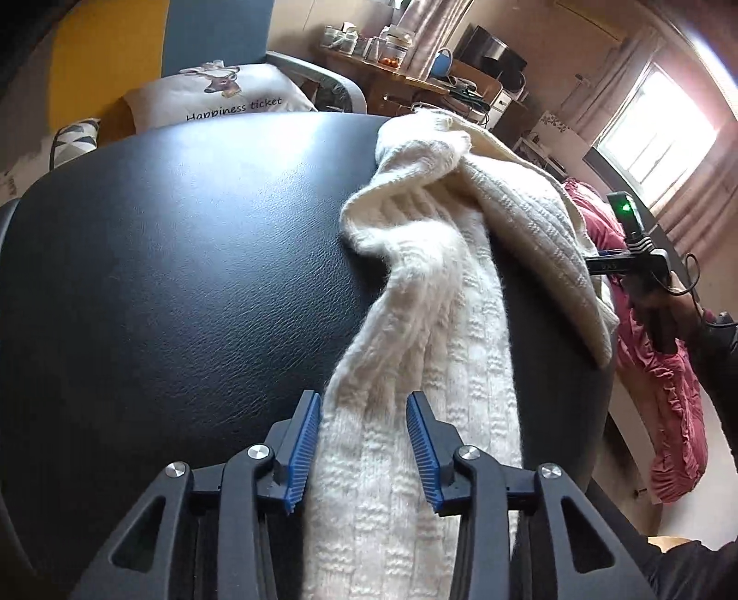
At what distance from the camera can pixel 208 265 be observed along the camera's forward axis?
13.5 cm

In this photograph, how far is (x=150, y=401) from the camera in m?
0.094

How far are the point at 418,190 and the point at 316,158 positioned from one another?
0.102m

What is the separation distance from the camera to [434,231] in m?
0.160

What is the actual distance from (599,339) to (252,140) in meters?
0.387

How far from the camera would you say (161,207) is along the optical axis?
0.489ft

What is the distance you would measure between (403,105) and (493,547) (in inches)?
54.39

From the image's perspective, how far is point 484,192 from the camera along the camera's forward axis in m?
0.216

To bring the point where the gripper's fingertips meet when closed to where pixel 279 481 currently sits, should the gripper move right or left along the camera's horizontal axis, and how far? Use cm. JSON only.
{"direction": "left", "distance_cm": 2.3}

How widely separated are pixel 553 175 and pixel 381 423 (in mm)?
2775

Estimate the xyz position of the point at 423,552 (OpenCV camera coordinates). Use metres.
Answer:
(0.025, 0.097, 0.088)

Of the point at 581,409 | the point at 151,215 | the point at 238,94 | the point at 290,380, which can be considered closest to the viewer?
the point at 290,380

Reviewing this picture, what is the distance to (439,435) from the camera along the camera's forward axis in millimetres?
84

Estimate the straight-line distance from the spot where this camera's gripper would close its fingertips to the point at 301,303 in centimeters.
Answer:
5.6

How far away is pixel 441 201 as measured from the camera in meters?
0.214

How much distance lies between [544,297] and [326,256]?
202 mm

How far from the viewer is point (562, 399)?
0.589 feet

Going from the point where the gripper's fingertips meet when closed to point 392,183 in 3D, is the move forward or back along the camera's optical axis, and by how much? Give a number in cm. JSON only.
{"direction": "forward", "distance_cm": 4.8}

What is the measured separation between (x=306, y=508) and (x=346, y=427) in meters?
0.038

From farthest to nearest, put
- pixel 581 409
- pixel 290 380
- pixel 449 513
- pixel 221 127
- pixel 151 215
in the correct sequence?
1. pixel 221 127
2. pixel 581 409
3. pixel 151 215
4. pixel 290 380
5. pixel 449 513

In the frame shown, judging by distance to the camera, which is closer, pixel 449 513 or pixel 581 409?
pixel 449 513

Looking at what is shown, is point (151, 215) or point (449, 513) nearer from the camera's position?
point (449, 513)

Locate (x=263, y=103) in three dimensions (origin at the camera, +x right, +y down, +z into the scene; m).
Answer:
(-0.272, -0.596, 0.568)

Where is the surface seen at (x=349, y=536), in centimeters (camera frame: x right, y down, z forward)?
(-0.5, 8.2, 8.6)

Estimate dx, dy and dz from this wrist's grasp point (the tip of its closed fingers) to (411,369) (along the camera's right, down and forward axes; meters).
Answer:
(0.023, -0.012, 0.000)

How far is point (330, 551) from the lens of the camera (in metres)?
0.080

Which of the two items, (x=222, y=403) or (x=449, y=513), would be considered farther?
(x=222, y=403)
